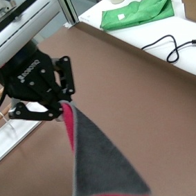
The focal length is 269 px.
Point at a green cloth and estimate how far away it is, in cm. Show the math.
Position in the image: (136, 12)
Endpoints: (101, 20), (171, 3)
Size in the image = sqrt((171 - 101)**2 + (20 - 3)**2) = 72 px
Physical size ~ 28.6 cm
Distance from the camera = focal length * physical size / size in the image = 269 * 28.6 / 72 = 106.9 cm
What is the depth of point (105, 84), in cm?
88.8
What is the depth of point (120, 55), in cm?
95.6
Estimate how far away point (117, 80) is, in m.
0.883
